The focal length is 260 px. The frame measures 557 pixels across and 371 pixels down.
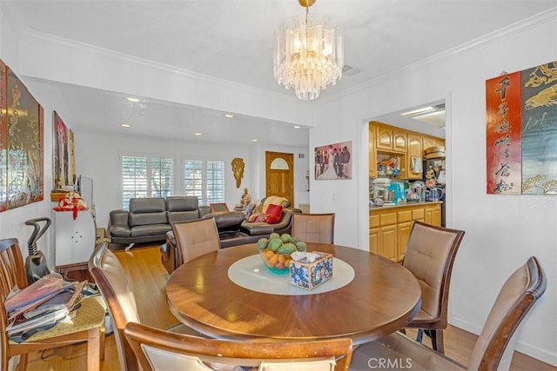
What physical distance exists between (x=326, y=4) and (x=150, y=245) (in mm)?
5332

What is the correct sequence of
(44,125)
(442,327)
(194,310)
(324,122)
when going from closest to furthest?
(194,310) → (442,327) → (44,125) → (324,122)

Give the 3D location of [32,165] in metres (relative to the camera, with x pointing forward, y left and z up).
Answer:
(2.18, 2.08, 0.17)

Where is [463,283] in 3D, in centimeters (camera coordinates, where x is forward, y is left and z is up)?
(226, -162, -86)

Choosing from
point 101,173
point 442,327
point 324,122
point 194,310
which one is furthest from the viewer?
point 101,173

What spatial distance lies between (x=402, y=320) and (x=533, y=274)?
456 mm

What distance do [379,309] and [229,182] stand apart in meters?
7.11

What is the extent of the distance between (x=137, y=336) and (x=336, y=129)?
327 centimetres

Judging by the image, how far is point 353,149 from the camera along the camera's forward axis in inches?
126

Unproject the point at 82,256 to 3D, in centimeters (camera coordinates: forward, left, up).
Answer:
(281, 214, -78)

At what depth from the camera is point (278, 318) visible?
989 millimetres

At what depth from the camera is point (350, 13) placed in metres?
1.74

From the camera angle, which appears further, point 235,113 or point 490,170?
point 235,113

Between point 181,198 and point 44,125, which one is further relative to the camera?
point 181,198

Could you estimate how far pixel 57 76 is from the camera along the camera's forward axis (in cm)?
206

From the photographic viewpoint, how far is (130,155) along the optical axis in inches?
250

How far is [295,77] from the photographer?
5.54 ft

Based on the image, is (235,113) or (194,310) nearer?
(194,310)

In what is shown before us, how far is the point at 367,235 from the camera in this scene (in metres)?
3.16

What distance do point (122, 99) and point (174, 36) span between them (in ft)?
6.38

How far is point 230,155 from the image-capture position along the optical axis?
25.8 feet

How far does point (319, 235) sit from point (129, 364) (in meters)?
1.85

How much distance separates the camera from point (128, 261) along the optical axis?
4258 mm
